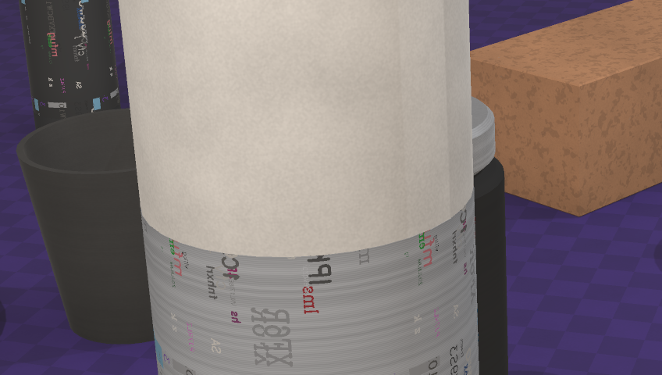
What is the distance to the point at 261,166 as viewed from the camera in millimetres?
373

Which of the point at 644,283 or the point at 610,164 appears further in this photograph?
the point at 610,164

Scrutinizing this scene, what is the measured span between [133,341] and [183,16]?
1.137 ft

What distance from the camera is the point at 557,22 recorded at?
114.0 cm

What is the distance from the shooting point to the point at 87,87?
94.3cm

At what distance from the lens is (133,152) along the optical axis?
2.403 ft

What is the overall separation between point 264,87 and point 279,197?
0.027m

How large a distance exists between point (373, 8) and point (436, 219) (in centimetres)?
5.9

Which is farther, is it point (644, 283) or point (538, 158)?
point (538, 158)

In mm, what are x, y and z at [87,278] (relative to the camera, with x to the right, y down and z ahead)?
(-104, 39, 679)

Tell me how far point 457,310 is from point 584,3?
809 mm

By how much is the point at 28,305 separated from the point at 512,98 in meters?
0.264

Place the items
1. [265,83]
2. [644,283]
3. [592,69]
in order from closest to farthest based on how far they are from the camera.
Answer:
[265,83]
[644,283]
[592,69]

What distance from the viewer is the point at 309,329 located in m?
0.387

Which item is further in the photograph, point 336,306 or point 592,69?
point 592,69

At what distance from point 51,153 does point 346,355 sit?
35.3 centimetres

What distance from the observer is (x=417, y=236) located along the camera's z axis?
0.389 meters

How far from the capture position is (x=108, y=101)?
955 millimetres

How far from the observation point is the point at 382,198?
380 mm

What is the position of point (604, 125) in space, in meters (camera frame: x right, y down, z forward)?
(0.136, -0.031, 0.792)

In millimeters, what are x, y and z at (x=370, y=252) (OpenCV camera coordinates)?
(9, 16, 383)

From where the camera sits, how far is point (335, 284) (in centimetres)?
38.4

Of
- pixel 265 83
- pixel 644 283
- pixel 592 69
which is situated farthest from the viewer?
pixel 592 69
